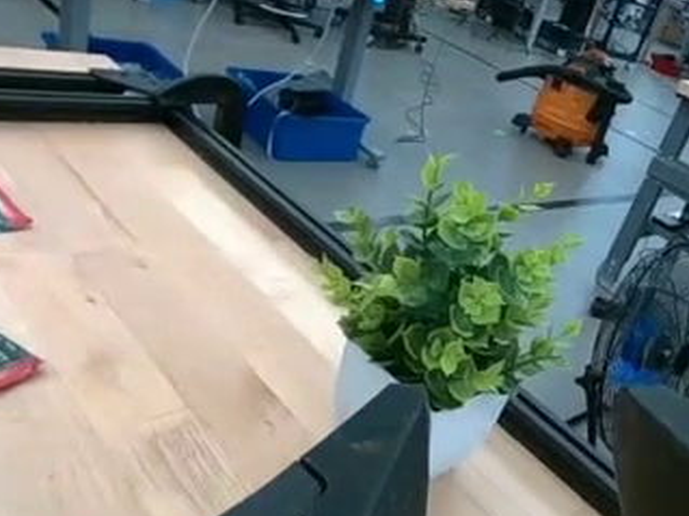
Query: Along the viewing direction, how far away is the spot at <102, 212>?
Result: 52.9 cm
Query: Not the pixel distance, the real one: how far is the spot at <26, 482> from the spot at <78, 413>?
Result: 4.6 cm
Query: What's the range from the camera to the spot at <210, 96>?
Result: 71.0 cm
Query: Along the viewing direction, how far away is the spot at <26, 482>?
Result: 31.8 cm
